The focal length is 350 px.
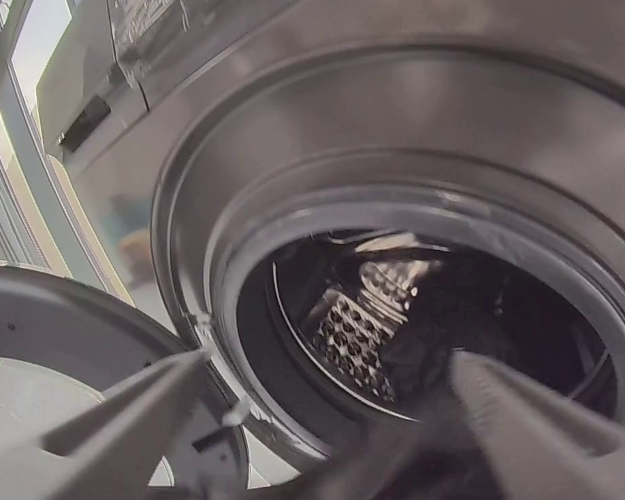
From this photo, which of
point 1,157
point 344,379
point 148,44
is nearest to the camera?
point 148,44

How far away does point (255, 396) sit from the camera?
0.346 m

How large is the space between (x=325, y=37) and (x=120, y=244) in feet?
0.943

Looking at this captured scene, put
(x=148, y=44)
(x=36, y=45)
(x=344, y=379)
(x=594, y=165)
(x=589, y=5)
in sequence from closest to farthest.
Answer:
(x=589, y=5) < (x=594, y=165) < (x=148, y=44) < (x=344, y=379) < (x=36, y=45)

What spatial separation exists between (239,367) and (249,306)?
0.240 ft

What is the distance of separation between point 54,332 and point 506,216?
0.345 m

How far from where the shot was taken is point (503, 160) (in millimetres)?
131

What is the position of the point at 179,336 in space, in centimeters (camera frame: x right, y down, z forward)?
(-13.1, 8.9, 34.5)

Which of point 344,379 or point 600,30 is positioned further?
point 344,379

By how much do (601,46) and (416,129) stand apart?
80mm

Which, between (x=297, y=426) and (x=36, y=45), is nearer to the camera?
(x=297, y=426)

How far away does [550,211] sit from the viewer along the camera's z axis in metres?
0.134

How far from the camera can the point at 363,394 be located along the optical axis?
1.321 ft

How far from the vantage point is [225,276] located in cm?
26.3

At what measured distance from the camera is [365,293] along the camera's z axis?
59.3 centimetres

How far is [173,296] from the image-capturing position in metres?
0.326

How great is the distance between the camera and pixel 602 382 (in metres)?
0.223

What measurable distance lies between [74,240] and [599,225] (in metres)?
2.556

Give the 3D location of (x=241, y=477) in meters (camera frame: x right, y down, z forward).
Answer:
(-0.076, 0.250, 0.359)

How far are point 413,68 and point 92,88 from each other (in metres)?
0.226

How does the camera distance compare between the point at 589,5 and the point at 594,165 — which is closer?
the point at 589,5

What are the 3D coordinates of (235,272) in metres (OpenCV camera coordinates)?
(-0.055, 0.017, 0.253)

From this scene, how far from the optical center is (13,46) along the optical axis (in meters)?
1.570
